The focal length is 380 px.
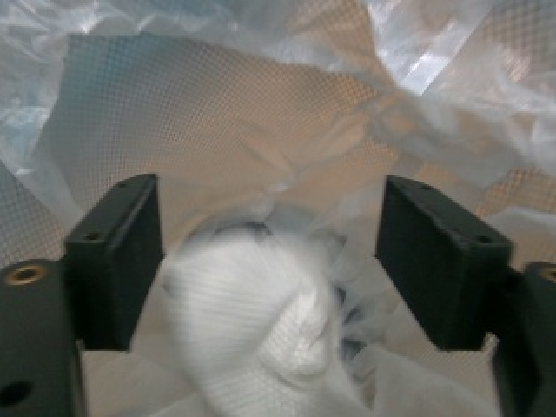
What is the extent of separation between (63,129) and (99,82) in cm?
2.7

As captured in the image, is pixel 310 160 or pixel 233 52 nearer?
pixel 233 52

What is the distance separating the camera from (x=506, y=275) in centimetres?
7.8

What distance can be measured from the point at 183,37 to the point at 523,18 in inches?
5.06

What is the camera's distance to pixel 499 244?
7.6cm

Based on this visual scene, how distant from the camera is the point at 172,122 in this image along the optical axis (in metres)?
0.212

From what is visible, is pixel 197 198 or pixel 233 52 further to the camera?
pixel 197 198

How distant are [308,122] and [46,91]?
0.147m

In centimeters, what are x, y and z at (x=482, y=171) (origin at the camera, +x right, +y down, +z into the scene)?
(8.4, -1.5, 16.3)

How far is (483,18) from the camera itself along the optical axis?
0.138 m

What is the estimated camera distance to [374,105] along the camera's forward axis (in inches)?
7.84

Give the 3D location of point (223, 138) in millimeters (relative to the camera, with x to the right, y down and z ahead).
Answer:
(-37, -47, 249)

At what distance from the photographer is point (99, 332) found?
7.5 cm

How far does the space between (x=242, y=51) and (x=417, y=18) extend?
0.237 feet

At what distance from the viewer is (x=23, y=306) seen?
6.1cm

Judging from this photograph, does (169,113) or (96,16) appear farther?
(169,113)

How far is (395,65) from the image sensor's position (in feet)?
0.477
